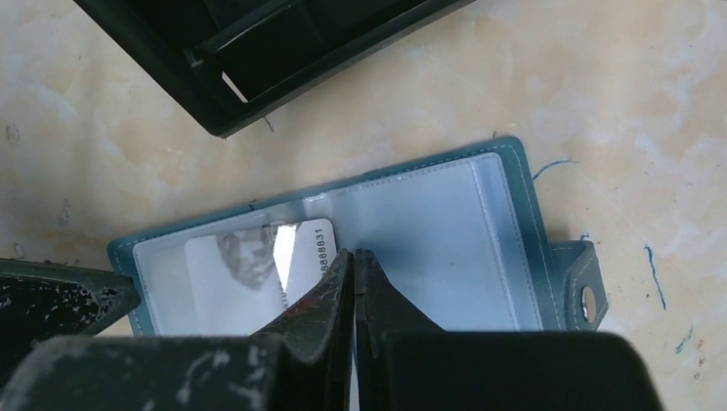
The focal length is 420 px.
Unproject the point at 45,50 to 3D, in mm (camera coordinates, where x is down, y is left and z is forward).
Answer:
(-61, 125, 165)

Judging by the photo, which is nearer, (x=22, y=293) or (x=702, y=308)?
(x=22, y=293)

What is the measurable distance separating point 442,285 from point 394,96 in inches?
2.83

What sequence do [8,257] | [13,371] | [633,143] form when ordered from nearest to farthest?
[13,371]
[633,143]
[8,257]

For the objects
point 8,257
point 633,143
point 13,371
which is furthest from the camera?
point 8,257

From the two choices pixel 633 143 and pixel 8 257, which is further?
pixel 8 257

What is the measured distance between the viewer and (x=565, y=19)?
14.7cm

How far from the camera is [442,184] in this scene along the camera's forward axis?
153 mm

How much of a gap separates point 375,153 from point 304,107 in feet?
0.104

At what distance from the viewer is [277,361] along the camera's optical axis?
3.6cm

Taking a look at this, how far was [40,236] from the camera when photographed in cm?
17.1

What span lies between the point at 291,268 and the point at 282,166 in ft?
0.126

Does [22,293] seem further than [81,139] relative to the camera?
No

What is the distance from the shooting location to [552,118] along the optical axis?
0.150 m

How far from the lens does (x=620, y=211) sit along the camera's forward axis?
5.91 inches

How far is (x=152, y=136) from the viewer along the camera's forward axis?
0.163m

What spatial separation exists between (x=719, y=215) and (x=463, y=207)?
3.58 inches

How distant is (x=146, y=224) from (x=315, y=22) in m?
0.105

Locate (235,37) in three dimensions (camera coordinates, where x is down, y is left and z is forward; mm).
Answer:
(-46, 35, 114)

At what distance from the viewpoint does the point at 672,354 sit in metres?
0.152

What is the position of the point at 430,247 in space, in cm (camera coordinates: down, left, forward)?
(1.5, -2.4, 15.5)

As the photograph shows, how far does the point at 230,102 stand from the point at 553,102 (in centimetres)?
11.1

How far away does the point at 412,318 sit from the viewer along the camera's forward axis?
8.5cm
